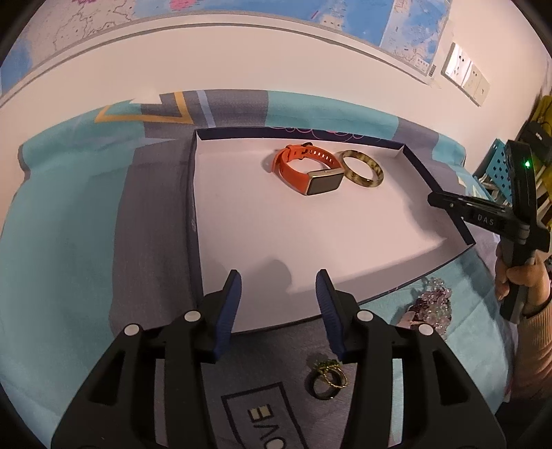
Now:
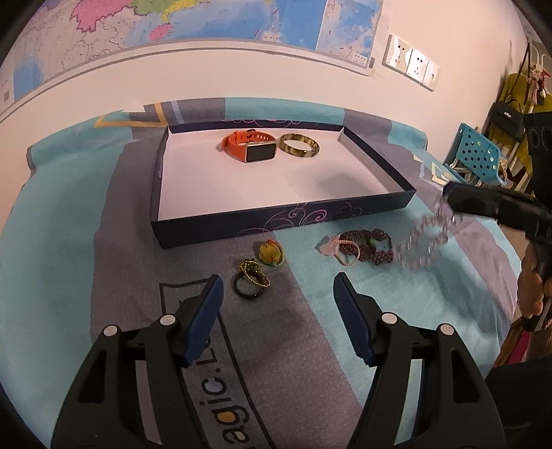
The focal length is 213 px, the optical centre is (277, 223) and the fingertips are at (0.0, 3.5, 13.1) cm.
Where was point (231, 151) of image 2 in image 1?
[285, 175]
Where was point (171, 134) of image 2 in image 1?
[200, 141]
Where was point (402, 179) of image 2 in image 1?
[465, 229]
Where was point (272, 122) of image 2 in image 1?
[331, 134]
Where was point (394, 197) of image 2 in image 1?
[461, 256]
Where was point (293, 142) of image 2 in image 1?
[354, 163]
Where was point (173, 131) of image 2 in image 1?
[203, 137]
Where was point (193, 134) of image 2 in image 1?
[230, 142]
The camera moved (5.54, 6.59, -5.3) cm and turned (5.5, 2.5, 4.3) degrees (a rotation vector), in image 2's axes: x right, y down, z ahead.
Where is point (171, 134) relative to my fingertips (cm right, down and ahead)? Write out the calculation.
Match in image 1: (200, 141)
Lens distortion: too large to triangulate
Depth by eye ≈ 25.1 cm
Right of the camera ≈ -14.8 cm
Down from the camera ≈ -12.3 cm
From the fingertips = (right, down, depth) - fingertips = (-14.8, -12.3, 25.1) - (0.0, 3.5, 13.1) = (-14.8, -15.8, 12.0) cm
Between the fingers? no
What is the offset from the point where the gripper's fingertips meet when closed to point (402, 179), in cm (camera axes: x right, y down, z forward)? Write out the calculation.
Match in image 1: (465, 229)
Lens distortion: significant, but it mostly cancels in the depth
Corrected for the turn = (465, 229) rotated by (-5.5, -2.5, -4.3) degrees = (450, 236)
Parallax in y = 236 - 179 = 57 px
Pixels from centre = 236 - 223 = 13 px
Depth = (focal length × move down - pixels from centre × move ahead) / parallax = (213 × 6.59 - 13 × (-5.3)) / 57 = (1403.67 - (-68.9)) / 57 = 1472.57 / 57 = 25.8 cm
Right of the camera ≈ 17.5 cm
Down from the camera ≈ -6.1 cm
From the fingertips = (right, down, depth) - fingertips = (17.5, -6.1, 25.8) - (0.0, 3.5, 13.1) = (17.5, -9.6, 12.7) cm
Between the fingers? no
